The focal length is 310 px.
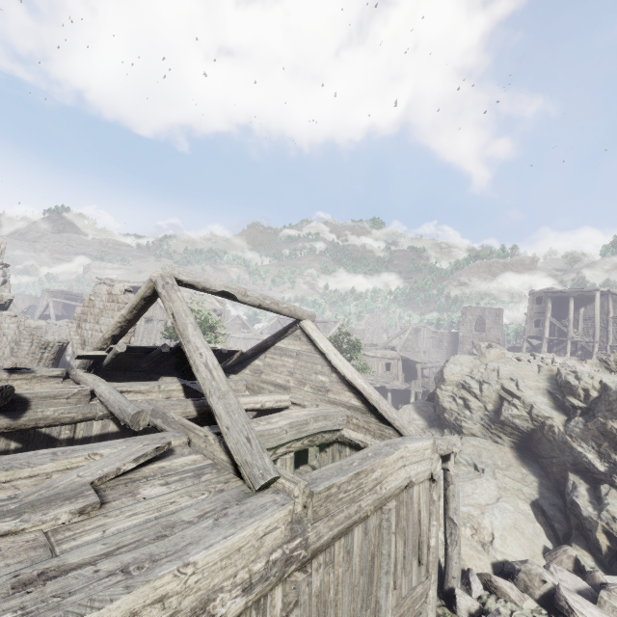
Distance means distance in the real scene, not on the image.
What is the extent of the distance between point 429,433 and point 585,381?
7.56 meters

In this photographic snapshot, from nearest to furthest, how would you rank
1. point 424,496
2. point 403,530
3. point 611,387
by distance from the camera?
1. point 403,530
2. point 424,496
3. point 611,387

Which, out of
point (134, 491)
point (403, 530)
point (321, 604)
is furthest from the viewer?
point (403, 530)

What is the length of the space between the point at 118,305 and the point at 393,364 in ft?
88.4

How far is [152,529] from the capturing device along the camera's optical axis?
3070 millimetres

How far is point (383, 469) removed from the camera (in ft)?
17.7

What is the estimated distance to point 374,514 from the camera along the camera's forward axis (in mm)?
5172

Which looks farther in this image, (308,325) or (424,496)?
(308,325)

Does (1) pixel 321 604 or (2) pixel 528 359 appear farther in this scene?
(2) pixel 528 359

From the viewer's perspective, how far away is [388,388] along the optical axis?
96.0 feet

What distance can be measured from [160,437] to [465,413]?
14.8 meters

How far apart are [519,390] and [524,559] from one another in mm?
6646

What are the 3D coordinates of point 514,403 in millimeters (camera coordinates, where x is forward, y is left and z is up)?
(13852, -9242, -4264)

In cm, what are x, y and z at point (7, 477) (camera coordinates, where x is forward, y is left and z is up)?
(361, 353, -198)

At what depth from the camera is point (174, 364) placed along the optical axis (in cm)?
1119

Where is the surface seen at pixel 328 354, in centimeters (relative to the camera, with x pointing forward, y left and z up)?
(930, -60, -138)

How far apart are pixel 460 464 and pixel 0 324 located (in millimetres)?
23258

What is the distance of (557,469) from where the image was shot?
1188 centimetres

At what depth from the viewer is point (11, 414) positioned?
21.4 feet

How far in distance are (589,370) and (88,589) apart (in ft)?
62.7

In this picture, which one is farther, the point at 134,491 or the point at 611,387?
the point at 611,387

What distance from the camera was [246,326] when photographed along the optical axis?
56.0 m

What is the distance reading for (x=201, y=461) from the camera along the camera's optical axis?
185 inches
